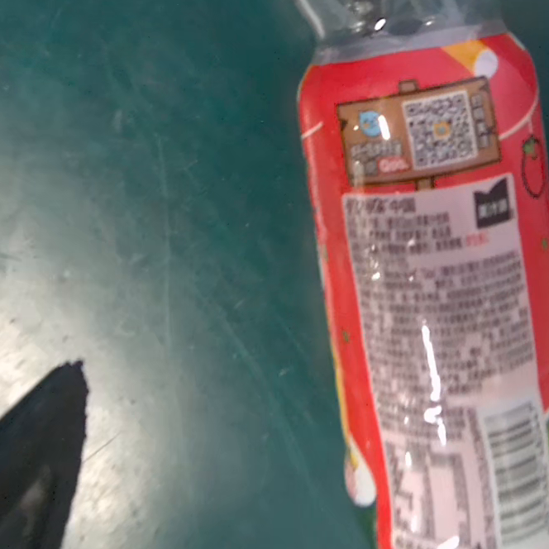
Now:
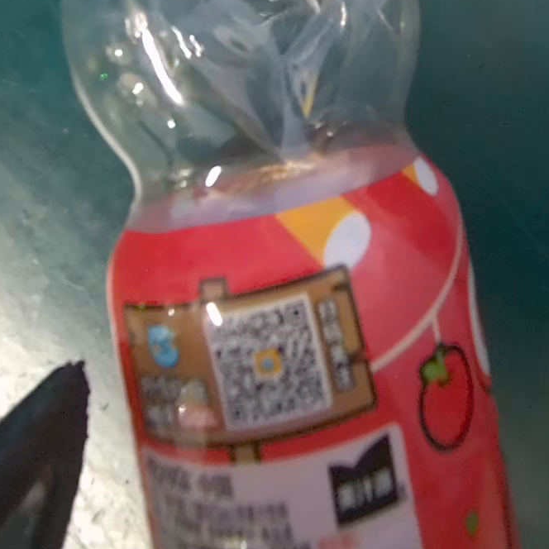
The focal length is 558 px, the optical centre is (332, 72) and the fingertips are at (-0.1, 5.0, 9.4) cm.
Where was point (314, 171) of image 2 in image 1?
[459, 25]
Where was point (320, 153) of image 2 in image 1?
[462, 14]
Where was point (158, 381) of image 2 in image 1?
[365, 146]
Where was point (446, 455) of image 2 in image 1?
[534, 200]
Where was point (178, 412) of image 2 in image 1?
[379, 163]
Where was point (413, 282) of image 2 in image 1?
[520, 94]
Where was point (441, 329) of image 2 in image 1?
[532, 127]
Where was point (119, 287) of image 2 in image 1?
[319, 97]
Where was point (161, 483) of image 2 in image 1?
[360, 213]
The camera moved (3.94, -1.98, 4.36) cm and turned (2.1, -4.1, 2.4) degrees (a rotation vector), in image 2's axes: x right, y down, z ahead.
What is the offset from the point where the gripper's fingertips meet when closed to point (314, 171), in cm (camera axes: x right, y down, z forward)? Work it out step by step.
Match in image 1: (459, 25)
Lens distortion: small
Corrected for the turn = (459, 25) rotated by (-2.1, 4.1, -2.4) degrees = (500, 39)
Disparity in x = 500 − 314 = 186 px
Pixels from centre = 500 − 332 = 168 px
Depth = (focal length × move right − pixels from centre × move ahead) ÷ disparity = (558 × 3.94 − 168 × 4.36) ÷ 186 = (2198.52 − 732.48) ÷ 186 = 1466.04 ÷ 186 = 7.9 cm
Right of the camera = (x − centre x) × depth ÷ focal length = (314 − 332) × 7.9 ÷ 558 = -0.3 cm
Down from the camera = (y − centre y) × depth ÷ focal length = (171 − 72) × 7.9 ÷ 558 = 1.4 cm
Offset = (right, down, depth) − fingertips = (-0.3, 1.4, 7.9) − (-0.1, 5.0, 9.4) = (-0.2, -3.6, -1.5) cm
Between the fingers? no
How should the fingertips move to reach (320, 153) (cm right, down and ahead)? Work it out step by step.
Match in image 1: (462, 14)
Lens distortion: small
Corrected for the turn = (462, 14) rotated by (-2.1, 4.1, -2.4) degrees = (502, 27)
Disparity in x = 502 − 320 = 182 px
Pixels from centre = 502 − 332 = 170 px
Depth = (focal length × move right − pixels from centre × move ahead) ÷ disparity = (558 × 3.94 − 170 × 4.36) ÷ 182 = (2198.52 − 741.2) ÷ 182 = 1457.32 ÷ 182 = 8.0 cm
Right of the camera = (x − centre x) × depth ÷ focal length = (320 − 332) × 8.0 ÷ 558 = -0.2 cm
Down from the camera = (y − centre y) × depth ÷ focal length = (153 − 72) × 8.0 ÷ 558 = 1.2 cm
Offset = (right, down, depth) − fingertips = (-0.2, 1.2, 8.0) − (-0.1, 5.0, 9.4) = (-0.1, -3.8, -1.4) cm
Between the fingers? no
